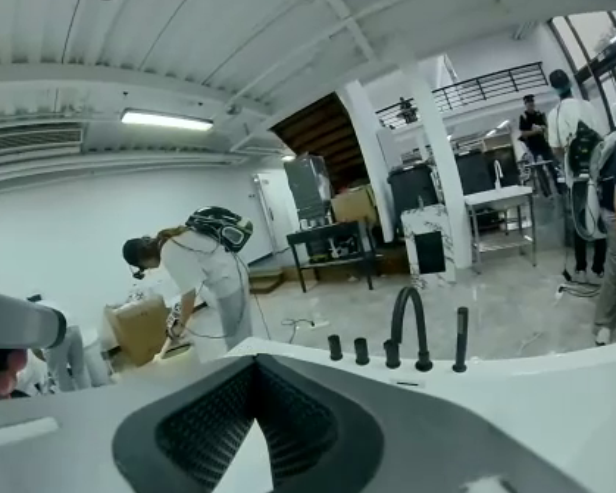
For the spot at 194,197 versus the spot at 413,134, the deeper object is the spot at 413,134.
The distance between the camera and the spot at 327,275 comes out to 3.41 m.
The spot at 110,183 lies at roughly 2.37 m from the camera.
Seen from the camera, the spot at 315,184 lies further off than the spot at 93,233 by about 1.35 m.
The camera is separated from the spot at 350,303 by 2.47 m.
